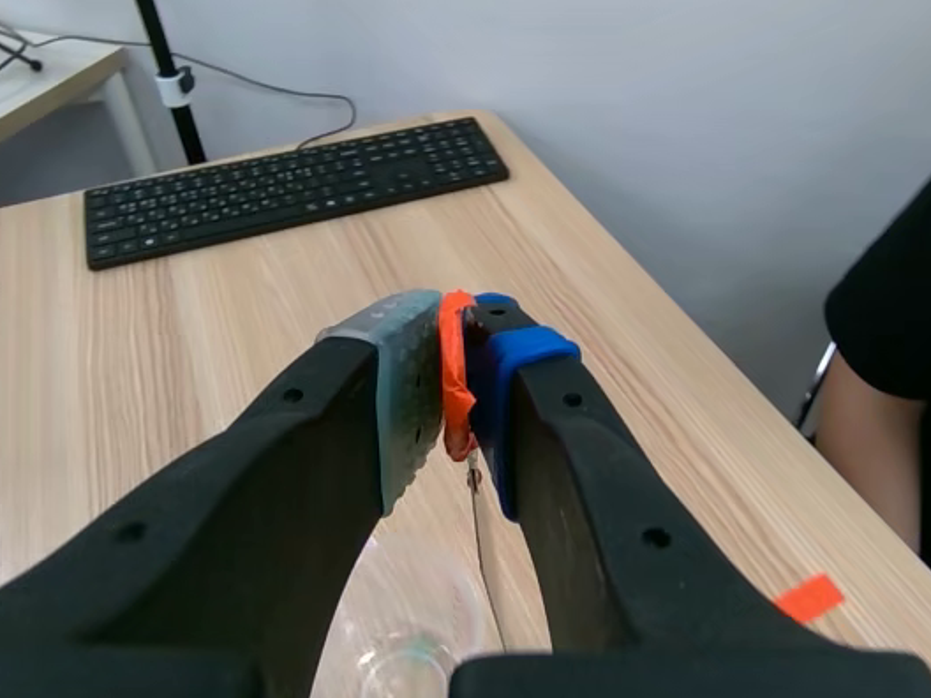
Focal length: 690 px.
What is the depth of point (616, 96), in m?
0.805
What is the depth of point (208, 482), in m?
0.069
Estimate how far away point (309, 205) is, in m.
0.688
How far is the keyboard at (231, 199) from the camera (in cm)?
69.2
